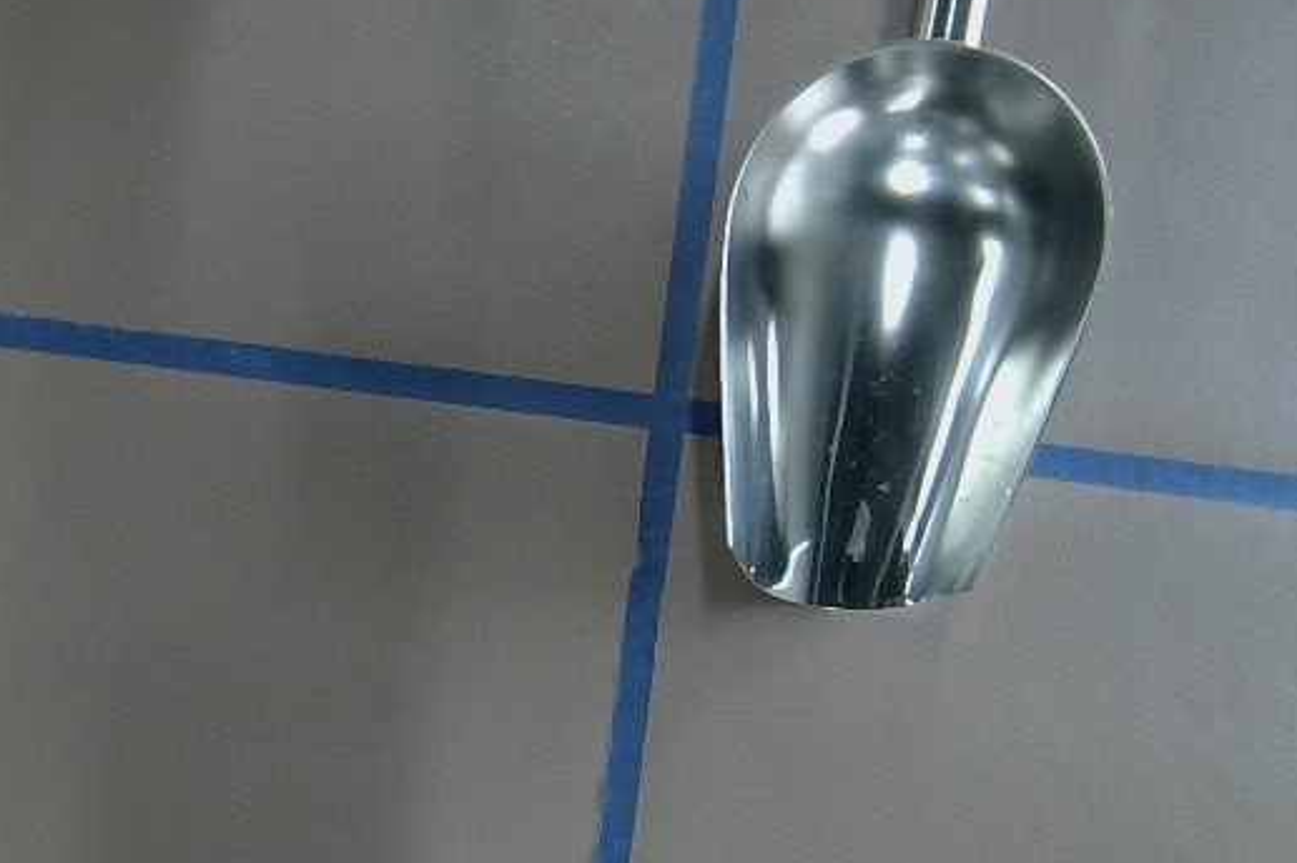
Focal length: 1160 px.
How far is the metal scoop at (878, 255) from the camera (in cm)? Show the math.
Real size ≈ 9.6 cm
Edges: (730, 213), (1082, 315)
Apparent size = √((1082 − 730)² + (315 − 213)²) = 366 px
Distance = focal length × real size ÷ apparent size = 1160 × 9.6 ÷ 366 = 30.4 cm
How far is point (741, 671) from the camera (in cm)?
33.2
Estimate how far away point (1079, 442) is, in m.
0.334
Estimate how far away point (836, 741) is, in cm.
33.1
